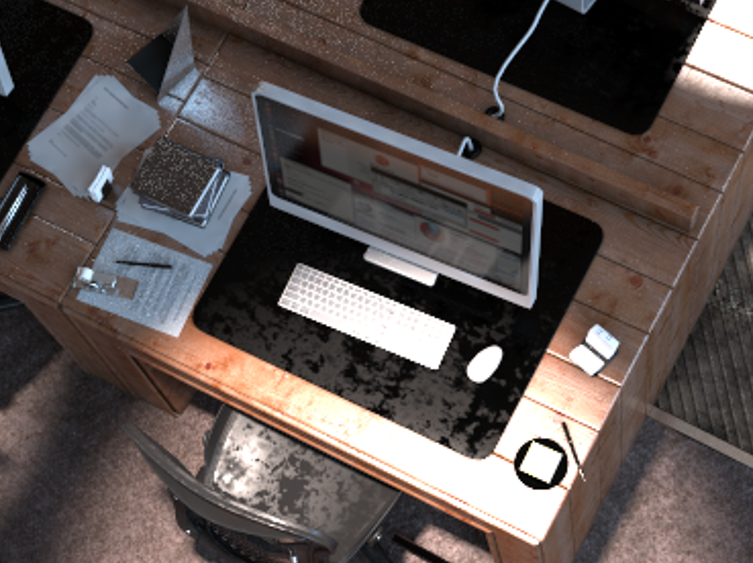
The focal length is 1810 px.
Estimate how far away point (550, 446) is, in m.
4.328
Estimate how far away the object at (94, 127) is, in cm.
474.3
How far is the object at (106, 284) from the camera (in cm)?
457.1
